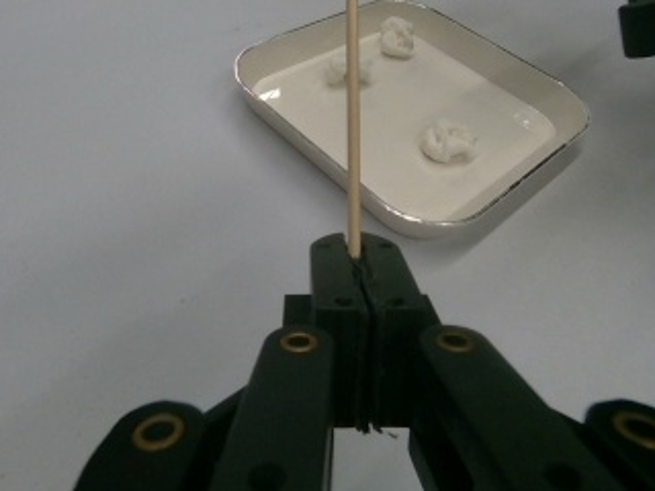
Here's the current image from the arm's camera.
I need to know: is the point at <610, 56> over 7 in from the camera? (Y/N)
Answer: Y
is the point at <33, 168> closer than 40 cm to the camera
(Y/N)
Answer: Y
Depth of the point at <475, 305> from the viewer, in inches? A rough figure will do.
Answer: Maybe 7 in.
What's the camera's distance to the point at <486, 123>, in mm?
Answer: Close to 250 mm.
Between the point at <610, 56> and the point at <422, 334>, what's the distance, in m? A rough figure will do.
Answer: Somewhere around 0.34 m.
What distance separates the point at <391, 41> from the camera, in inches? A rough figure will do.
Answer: 11 in.
